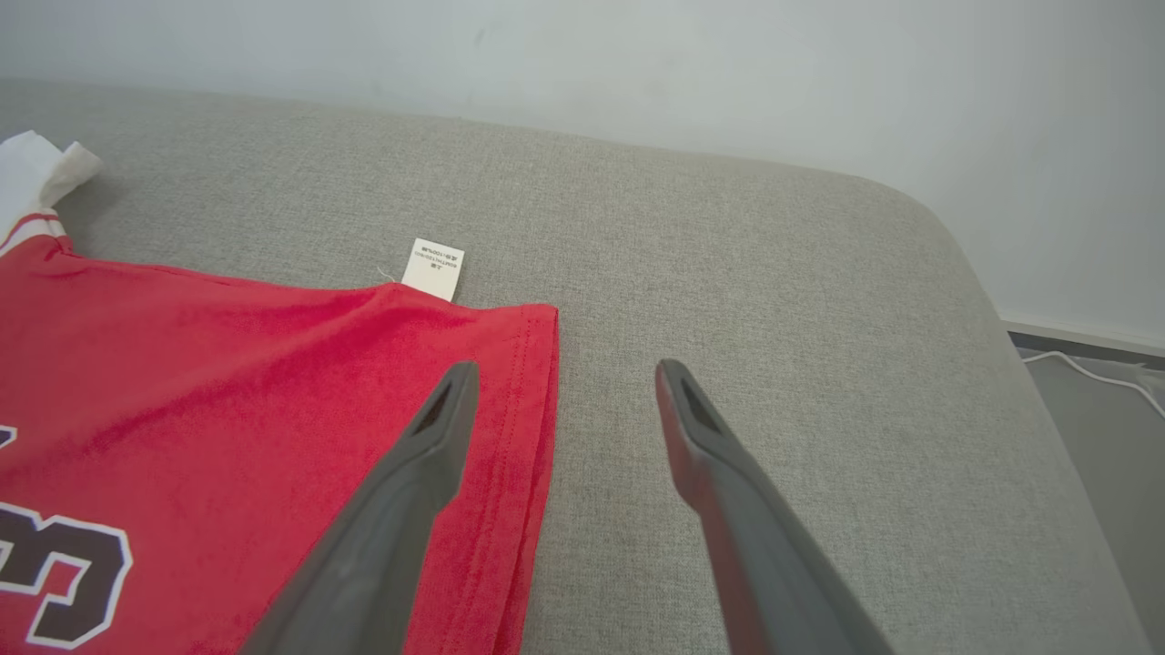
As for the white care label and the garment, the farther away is the white care label.
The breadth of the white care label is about 1.0 inches.
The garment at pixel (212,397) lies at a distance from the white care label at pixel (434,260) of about 4.4 inches.
